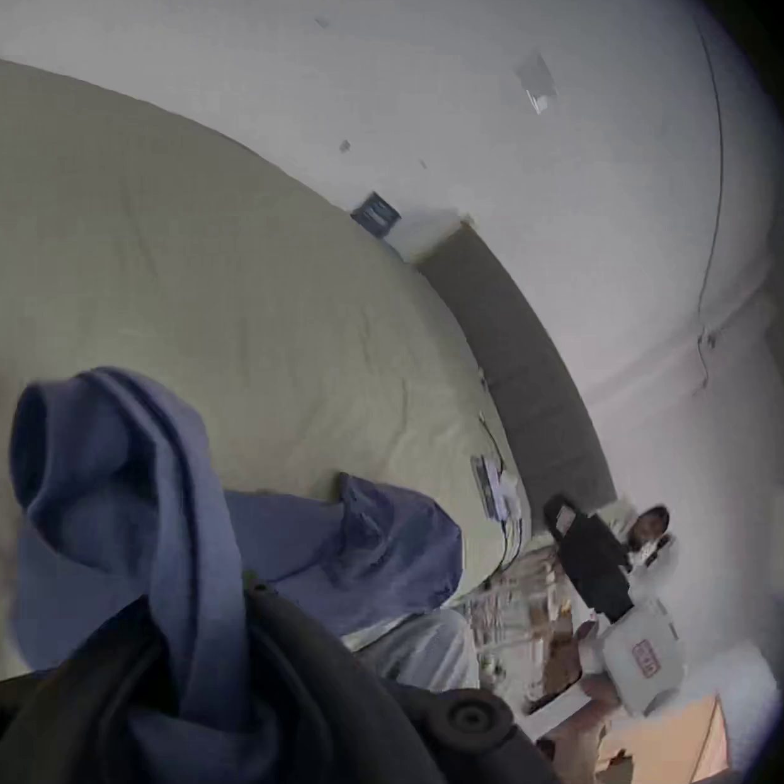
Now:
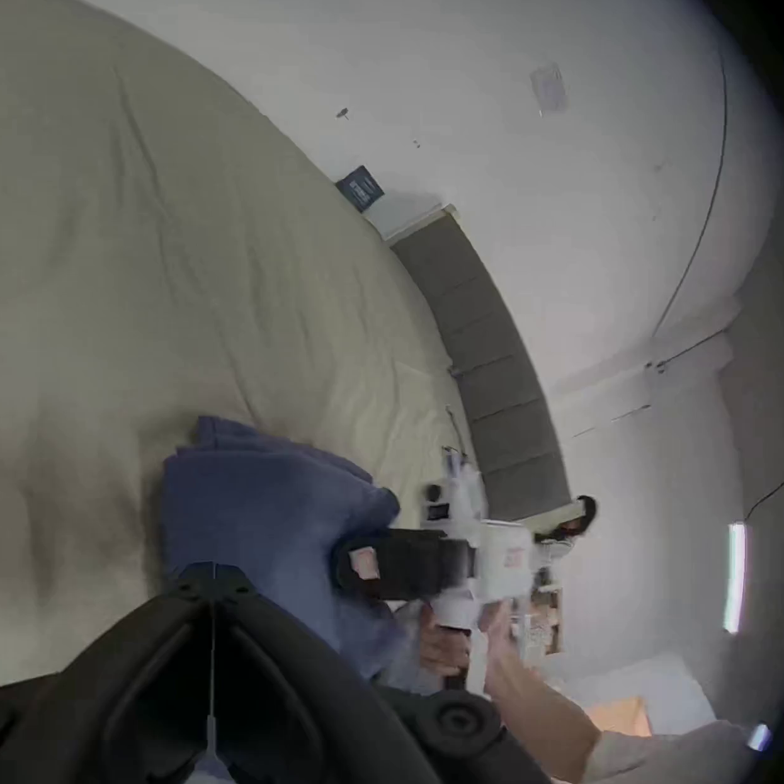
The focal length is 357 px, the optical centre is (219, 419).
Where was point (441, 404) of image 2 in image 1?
[471, 418]
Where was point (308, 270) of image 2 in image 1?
[295, 315]
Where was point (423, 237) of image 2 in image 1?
[445, 251]
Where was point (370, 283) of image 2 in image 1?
[378, 310]
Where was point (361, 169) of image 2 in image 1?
[373, 195]
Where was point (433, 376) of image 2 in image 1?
[460, 391]
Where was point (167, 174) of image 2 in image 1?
[151, 261]
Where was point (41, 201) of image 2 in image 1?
[50, 311]
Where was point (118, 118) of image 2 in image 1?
[108, 218]
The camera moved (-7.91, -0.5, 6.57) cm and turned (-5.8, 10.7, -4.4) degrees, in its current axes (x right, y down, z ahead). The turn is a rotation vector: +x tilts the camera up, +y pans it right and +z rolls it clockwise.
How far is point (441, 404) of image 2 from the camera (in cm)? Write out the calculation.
Same point in image 1: (471, 418)
Lens distortion: too large to triangulate
Depth ≈ 79.6 cm
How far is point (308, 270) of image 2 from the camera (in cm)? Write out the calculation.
Same point in image 1: (295, 315)
Lens distortion: too large to triangulate
Depth ≈ 40.1 cm
